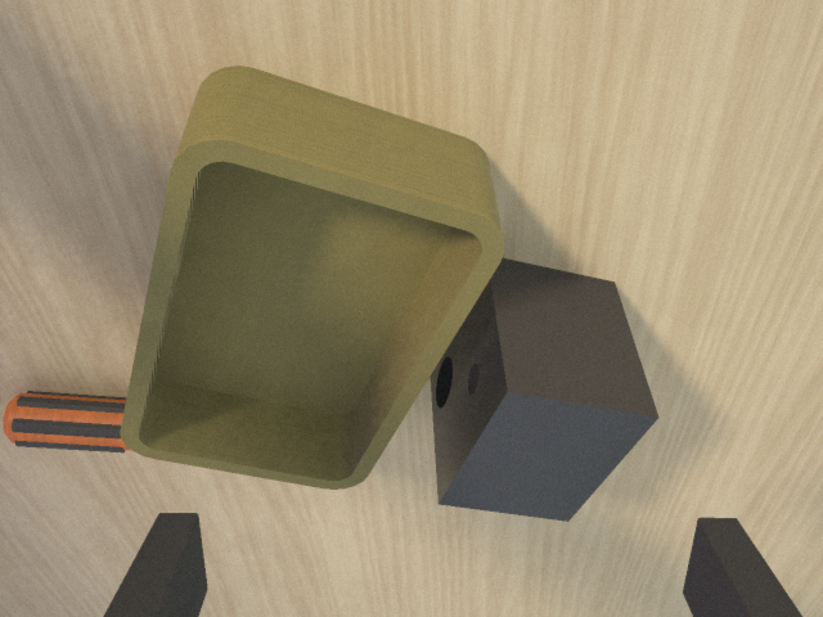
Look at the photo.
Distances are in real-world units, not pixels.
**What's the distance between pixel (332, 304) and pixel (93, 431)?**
11.8 centimeters

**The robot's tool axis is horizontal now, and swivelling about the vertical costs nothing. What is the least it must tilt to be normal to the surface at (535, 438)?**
90°

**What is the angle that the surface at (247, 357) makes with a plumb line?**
90°

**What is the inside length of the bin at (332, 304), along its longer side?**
13.9 centimeters

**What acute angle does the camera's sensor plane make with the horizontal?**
45°

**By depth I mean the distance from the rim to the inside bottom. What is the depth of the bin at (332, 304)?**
3.3 centimeters

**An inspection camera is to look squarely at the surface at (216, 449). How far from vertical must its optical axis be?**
90°

